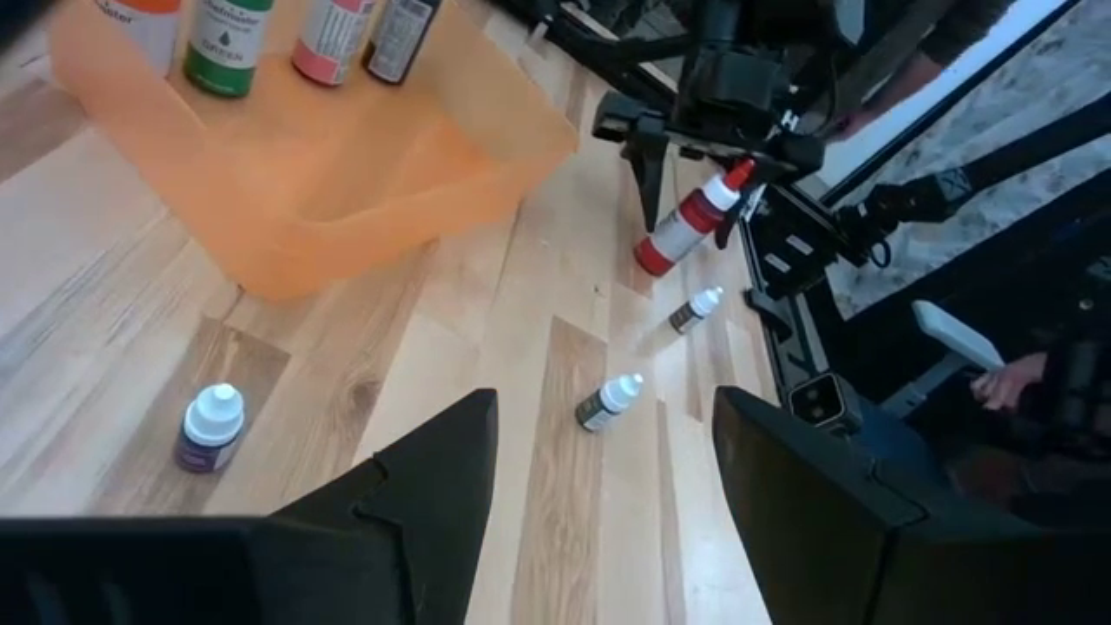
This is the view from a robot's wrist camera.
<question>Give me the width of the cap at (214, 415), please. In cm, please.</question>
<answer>1.9 cm</answer>
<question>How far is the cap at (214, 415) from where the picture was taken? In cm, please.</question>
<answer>19.1 cm</answer>
